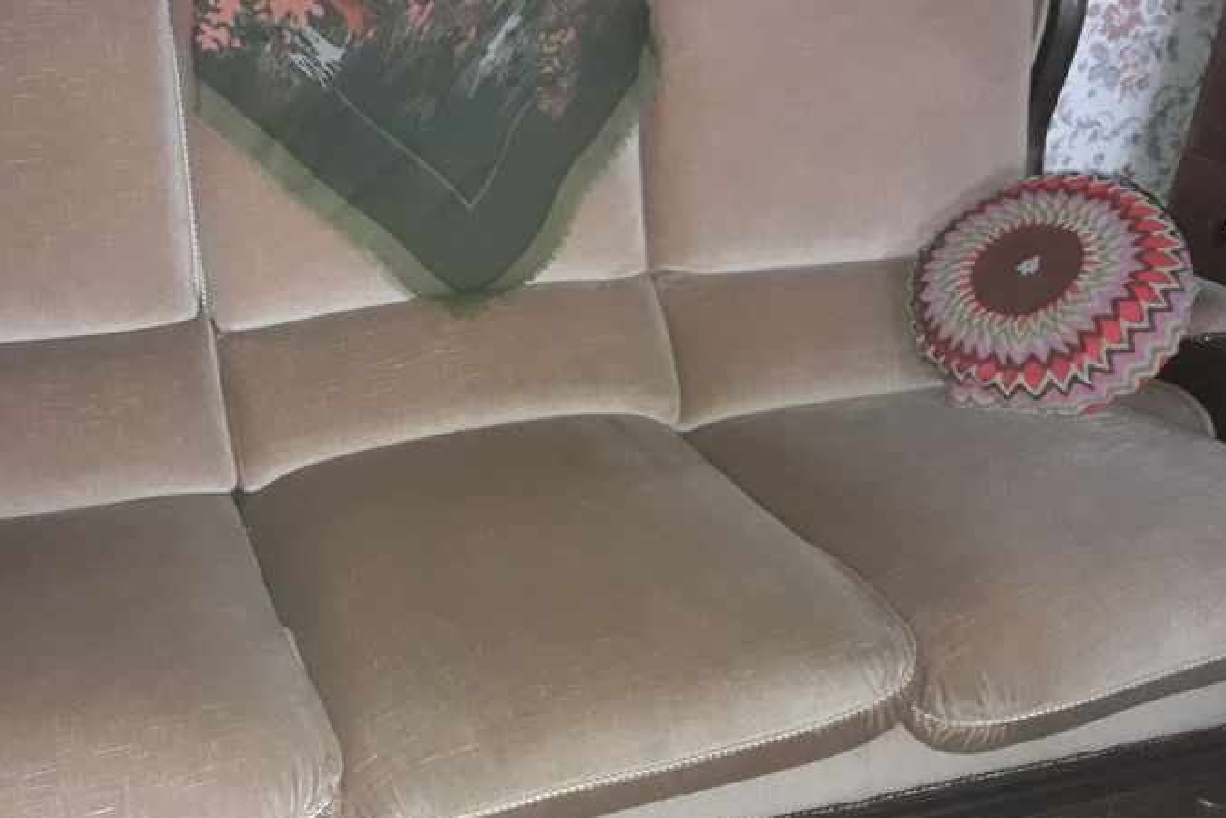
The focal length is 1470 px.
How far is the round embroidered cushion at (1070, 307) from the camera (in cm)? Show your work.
Endpoints: (910, 293), (1196, 293)
Physical size ~ 37.3 cm
Size in pixels = 1196 - 910 = 286 px
Depth = focal length * physical size / size in pixels = 1470 * 37.3 / 286 = 191.7 cm
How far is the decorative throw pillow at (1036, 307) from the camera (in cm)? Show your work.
Endpoints: (910, 293), (1196, 293)
Physical size ~ 37.3 cm
Size in pixels = 1196 - 910 = 286 px
Depth = focal length * physical size / size in pixels = 1470 * 37.3 / 286 = 191.7 cm
